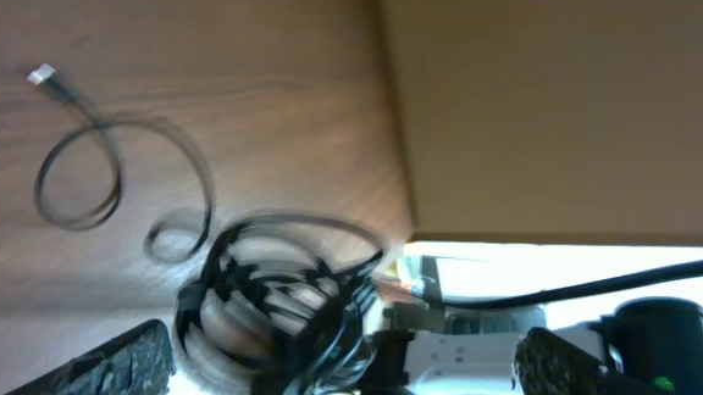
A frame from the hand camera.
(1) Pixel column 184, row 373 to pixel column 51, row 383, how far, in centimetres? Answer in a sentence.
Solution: I get 34.3 cm.
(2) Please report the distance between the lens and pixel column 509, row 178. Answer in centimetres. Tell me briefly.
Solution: Roughly 84.6 cm from the viewpoint.
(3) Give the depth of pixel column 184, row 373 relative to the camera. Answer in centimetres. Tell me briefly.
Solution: Approximately 35.9 cm.
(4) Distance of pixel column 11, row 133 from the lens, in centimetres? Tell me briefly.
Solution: About 25.6 cm from the camera.
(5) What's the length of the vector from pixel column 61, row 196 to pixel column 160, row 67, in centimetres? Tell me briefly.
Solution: 14.5 cm
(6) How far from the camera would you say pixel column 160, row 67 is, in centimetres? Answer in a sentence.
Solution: I'd say 35.9 cm.
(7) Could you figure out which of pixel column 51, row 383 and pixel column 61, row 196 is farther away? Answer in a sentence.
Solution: Pixel column 61, row 196 sits farther back.
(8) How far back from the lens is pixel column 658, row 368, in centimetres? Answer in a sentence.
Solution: Its depth is about 27.6 cm.
